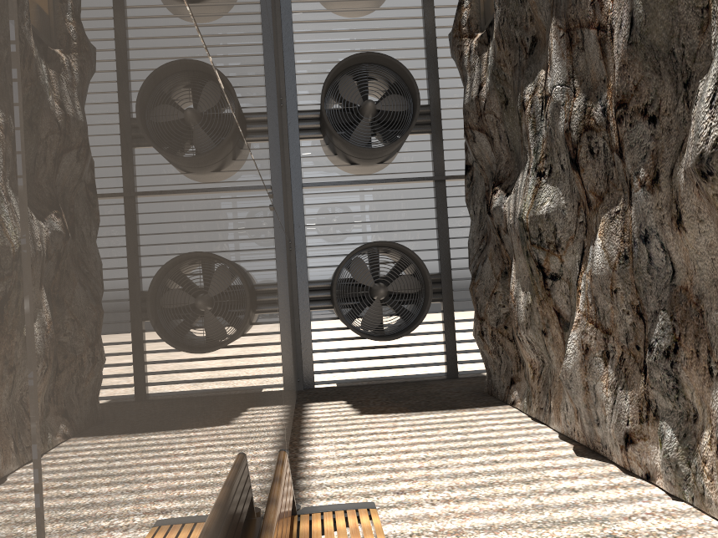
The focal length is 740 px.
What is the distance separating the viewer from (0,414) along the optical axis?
0.76 meters

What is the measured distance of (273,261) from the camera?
21.9 ft

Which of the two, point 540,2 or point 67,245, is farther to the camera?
point 540,2

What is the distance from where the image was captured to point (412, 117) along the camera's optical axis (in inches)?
485

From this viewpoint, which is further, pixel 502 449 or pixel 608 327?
pixel 502 449

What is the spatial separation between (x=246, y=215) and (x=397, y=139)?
9.37 m

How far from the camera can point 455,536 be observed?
15.7 feet

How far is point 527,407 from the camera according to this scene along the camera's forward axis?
904 cm

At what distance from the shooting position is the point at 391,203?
13.4m

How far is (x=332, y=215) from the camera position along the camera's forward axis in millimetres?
13292

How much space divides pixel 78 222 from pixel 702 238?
4.58 metres

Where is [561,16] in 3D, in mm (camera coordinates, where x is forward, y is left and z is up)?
(7061, -1924, 2403)

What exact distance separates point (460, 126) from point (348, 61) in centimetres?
263

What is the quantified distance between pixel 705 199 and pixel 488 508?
2605 millimetres

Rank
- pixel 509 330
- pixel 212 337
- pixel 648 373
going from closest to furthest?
pixel 212 337 → pixel 648 373 → pixel 509 330

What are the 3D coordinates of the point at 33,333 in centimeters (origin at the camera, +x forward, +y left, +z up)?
(87, 38, -8)

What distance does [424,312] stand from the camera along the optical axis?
11848mm

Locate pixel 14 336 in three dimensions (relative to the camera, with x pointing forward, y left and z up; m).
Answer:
(0.81, 0.37, -0.07)

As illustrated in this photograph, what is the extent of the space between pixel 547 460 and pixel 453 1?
31.4 feet

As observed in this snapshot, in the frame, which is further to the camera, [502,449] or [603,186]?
[502,449]

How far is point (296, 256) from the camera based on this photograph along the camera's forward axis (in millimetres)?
13085

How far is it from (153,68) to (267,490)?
10.3 feet

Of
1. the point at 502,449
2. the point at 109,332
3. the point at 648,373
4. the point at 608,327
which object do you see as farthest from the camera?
the point at 502,449
